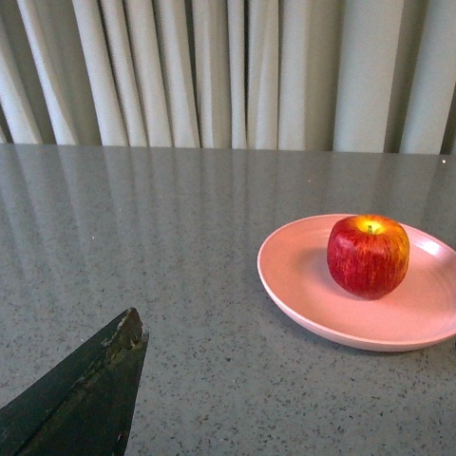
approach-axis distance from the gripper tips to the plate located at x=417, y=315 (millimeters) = 163
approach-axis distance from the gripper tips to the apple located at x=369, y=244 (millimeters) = 180
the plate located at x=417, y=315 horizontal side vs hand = right
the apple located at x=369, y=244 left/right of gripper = right
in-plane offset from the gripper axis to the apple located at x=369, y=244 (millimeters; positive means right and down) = [78, 89]
